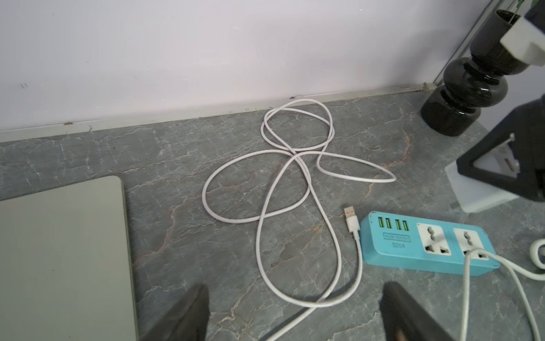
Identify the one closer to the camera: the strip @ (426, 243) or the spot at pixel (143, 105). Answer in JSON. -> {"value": "strip @ (426, 243)"}
